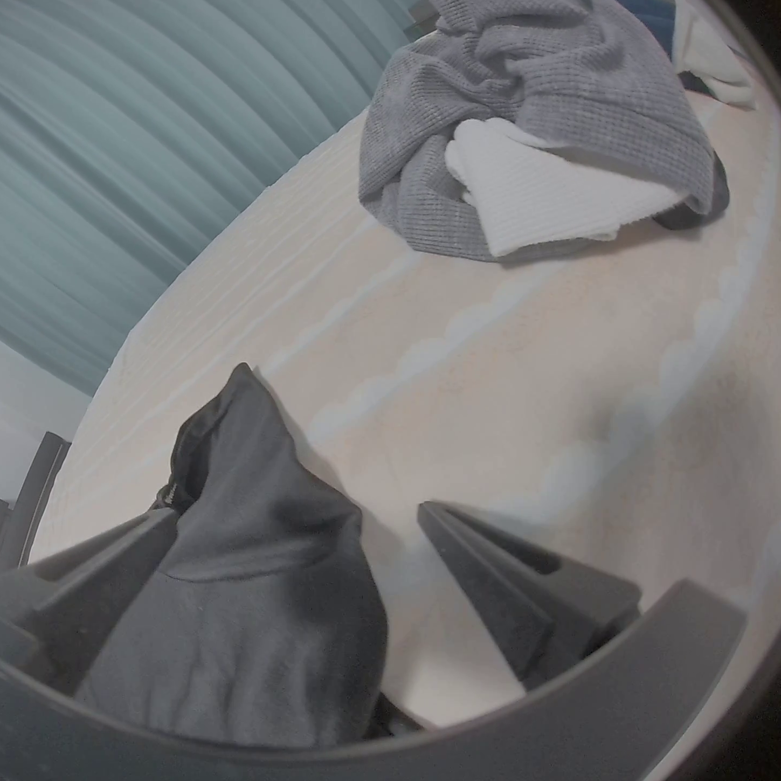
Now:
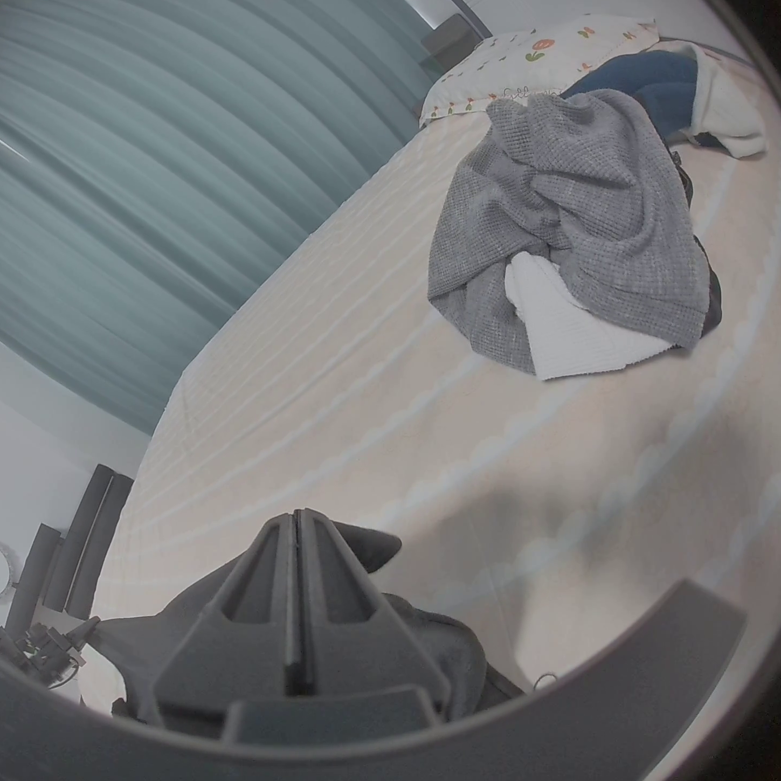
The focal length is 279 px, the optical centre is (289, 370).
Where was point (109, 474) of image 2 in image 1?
[57, 442]
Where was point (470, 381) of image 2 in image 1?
[402, 279]
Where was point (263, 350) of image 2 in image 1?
[198, 295]
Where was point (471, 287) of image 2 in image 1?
[405, 171]
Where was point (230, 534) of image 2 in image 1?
[127, 487]
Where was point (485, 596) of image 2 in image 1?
[409, 592]
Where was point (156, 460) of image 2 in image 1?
[90, 420]
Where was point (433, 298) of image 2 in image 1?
[365, 199]
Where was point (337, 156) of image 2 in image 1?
[307, 114]
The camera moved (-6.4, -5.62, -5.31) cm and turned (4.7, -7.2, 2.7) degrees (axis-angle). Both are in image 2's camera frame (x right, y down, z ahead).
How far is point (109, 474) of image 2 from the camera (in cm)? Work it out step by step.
Same point in image 1: (57, 442)
Lens distortion: too large to triangulate
Depth ≈ 198.9 cm
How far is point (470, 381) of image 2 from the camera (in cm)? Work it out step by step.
Same point in image 1: (402, 279)
Lens distortion: too large to triangulate
Depth ≈ 21.0 cm
